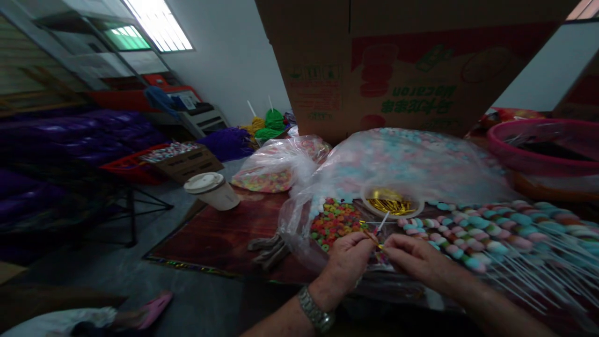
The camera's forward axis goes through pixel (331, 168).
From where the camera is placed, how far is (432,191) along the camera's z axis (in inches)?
17.67

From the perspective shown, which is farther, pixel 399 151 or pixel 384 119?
pixel 384 119

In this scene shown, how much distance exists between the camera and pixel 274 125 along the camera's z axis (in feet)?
5.872

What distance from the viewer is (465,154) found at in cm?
48.1

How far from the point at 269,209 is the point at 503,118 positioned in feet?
4.044

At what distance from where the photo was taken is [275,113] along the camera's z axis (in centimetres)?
179.9

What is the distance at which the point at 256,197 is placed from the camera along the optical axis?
510mm

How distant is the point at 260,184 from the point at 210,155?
143.0 cm

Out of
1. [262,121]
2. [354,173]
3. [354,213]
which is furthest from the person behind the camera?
[262,121]

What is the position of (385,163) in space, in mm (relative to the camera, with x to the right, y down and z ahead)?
(184, -23, 508)

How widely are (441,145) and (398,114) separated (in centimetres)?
21.3

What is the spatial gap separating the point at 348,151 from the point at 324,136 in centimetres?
25.7

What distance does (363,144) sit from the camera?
0.519 metres

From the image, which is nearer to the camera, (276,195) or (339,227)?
(339,227)

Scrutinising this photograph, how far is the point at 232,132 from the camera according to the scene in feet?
6.233

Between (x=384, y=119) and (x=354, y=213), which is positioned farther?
(x=384, y=119)

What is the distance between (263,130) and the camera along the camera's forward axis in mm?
1833

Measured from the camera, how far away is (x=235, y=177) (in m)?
0.558

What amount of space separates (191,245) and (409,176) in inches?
25.23

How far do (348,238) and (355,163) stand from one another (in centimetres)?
31.6

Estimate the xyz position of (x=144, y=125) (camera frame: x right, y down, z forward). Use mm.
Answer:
(-1944, -599, 1569)

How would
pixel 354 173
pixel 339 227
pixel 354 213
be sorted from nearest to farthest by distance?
pixel 339 227, pixel 354 213, pixel 354 173

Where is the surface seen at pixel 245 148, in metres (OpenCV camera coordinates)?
(-1.122, -0.351, 1.983)
